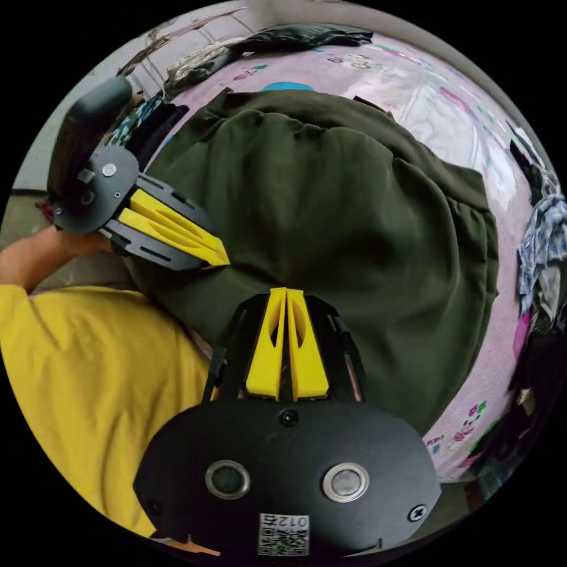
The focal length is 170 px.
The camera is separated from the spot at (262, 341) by 8 centimetres.
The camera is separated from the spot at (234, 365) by 6 centimetres.
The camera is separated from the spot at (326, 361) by 7 centimetres.
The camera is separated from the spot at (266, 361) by 7 centimetres.
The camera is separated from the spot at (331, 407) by 5 centimetres.
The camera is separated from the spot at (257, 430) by 4 centimetres.
